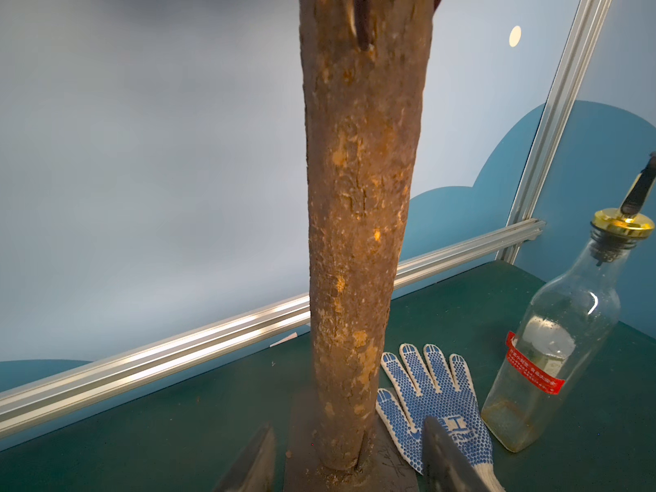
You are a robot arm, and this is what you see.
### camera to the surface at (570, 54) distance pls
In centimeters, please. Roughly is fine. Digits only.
47

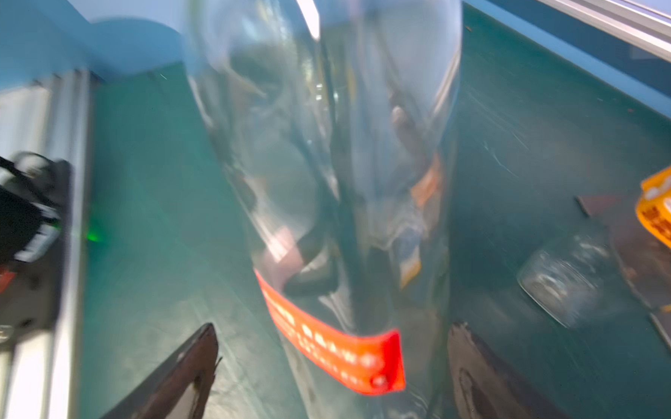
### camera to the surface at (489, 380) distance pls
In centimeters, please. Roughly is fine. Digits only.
8

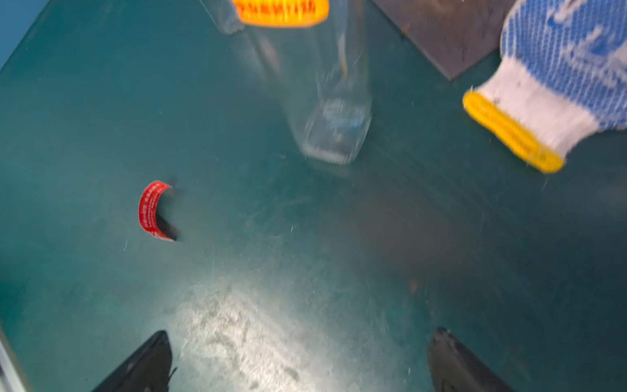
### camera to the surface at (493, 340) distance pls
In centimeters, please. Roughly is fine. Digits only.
19

